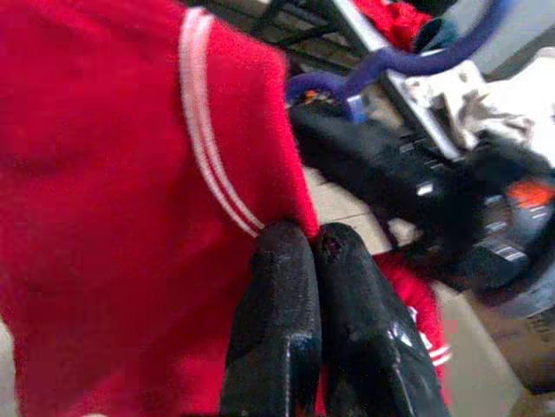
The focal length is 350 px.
Input: What distance is the surface at (219, 168) from the camera at?
Output: 10.0 centimeters
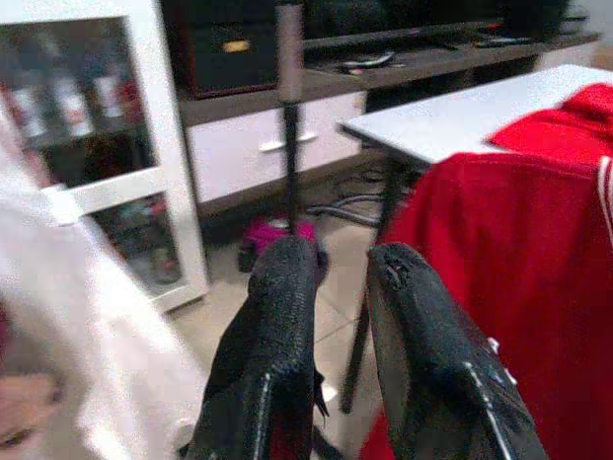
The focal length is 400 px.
Input: What distance is the surface at (99, 132) from the camera at?
Output: 83.9 centimeters
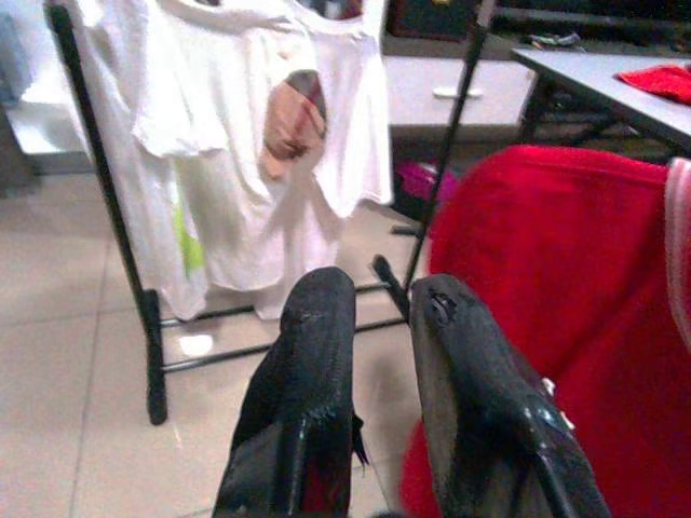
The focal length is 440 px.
Input: What distance is the surface at (240, 321) from the camera at?
Output: 110.0 centimeters
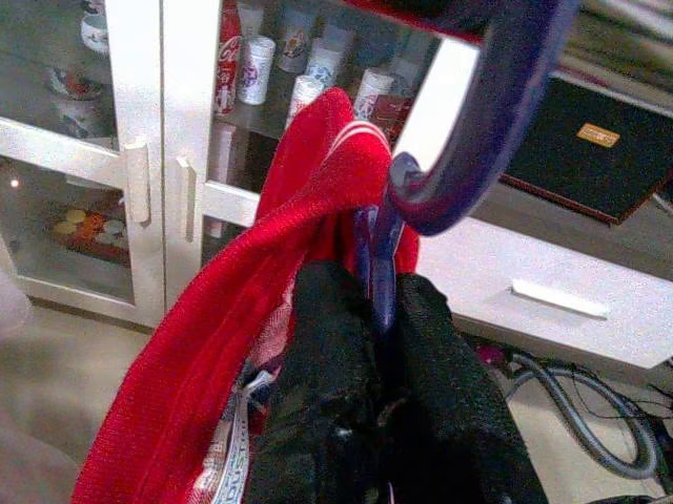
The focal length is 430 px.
Input: What distance is the surface at (282, 395) from the camera at?
Output: 6.0 centimeters
